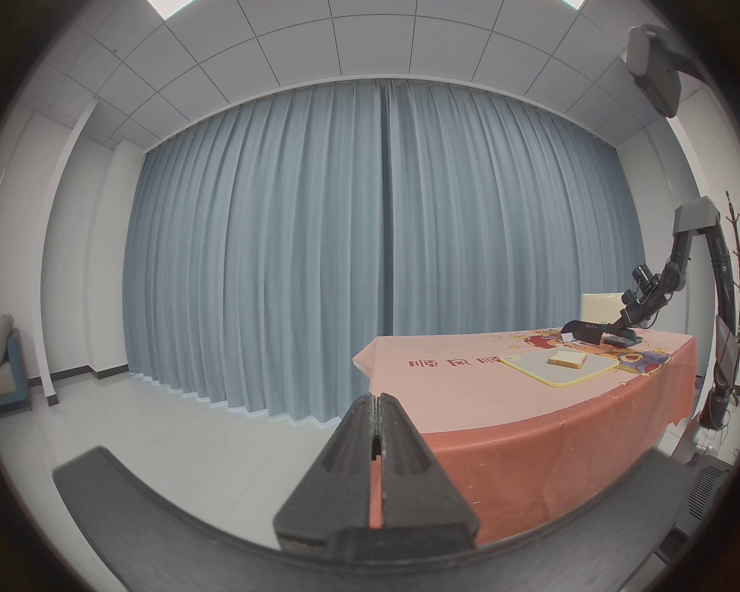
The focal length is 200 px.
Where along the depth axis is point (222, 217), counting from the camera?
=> About 128.6 cm.
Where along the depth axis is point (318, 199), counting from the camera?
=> About 125.4 cm.
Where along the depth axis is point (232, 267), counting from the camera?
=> About 128.3 cm.
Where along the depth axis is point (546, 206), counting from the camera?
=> About 118.8 cm.
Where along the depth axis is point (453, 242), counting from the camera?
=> About 121.3 cm.
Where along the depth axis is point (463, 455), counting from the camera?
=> About 15.3 cm.
